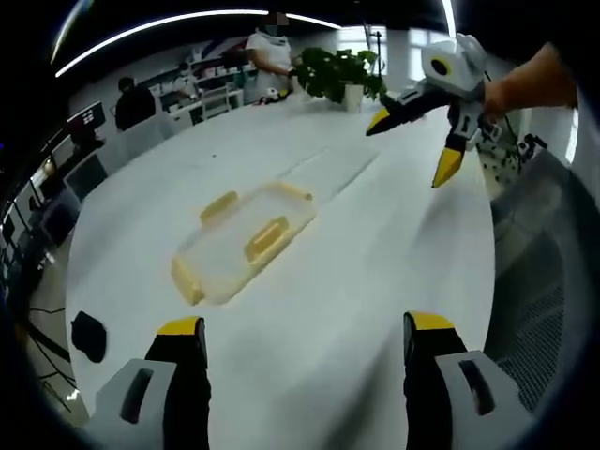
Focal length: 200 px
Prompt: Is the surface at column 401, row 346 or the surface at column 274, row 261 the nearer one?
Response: the surface at column 401, row 346

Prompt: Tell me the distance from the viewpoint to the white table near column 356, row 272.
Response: approximately 7.5 inches

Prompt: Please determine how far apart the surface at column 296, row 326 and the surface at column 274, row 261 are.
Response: approximately 3.0 inches

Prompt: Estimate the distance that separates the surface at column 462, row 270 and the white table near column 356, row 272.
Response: approximately 5.2 inches

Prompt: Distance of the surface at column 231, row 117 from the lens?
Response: approximately 30.8 inches

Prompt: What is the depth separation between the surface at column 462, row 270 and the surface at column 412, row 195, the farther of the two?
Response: approximately 4.0 inches

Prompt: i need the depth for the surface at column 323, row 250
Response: approximately 8.4 inches

